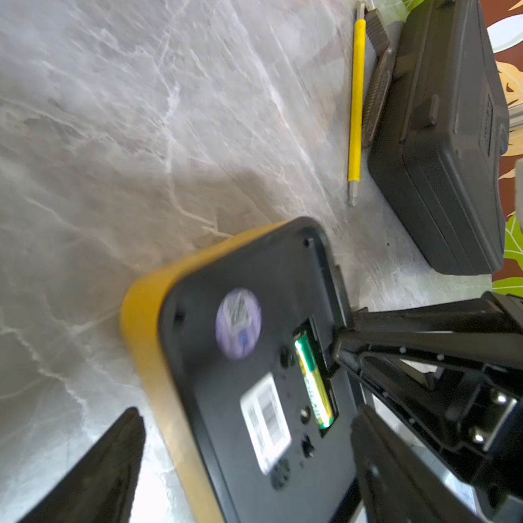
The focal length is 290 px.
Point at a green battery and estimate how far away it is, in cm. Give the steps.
Pixel: (320, 400)
Edge pixels: (300, 331), (328, 428)
Apparent size = √((328 - 300)² + (428 - 331)²) = 101 px
Physical size ≈ 5.1 cm
Distance = focal length × physical size / apparent size = 290 × 5.1 / 101 = 14.6 cm
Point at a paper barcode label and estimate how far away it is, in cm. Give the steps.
Pixel: (262, 411)
Edge pixels: (254, 385), (277, 461)
Apparent size = √((277 - 254)² + (461 - 385)²) = 79 px
Physical size ≈ 3.4 cm
Distance = focal length × physical size / apparent size = 290 × 3.4 / 79 = 12.5 cm
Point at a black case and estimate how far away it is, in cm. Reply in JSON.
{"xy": [439, 146], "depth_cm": 22.0}
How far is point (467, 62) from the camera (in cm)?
26.4
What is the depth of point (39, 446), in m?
0.103
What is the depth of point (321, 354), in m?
0.150
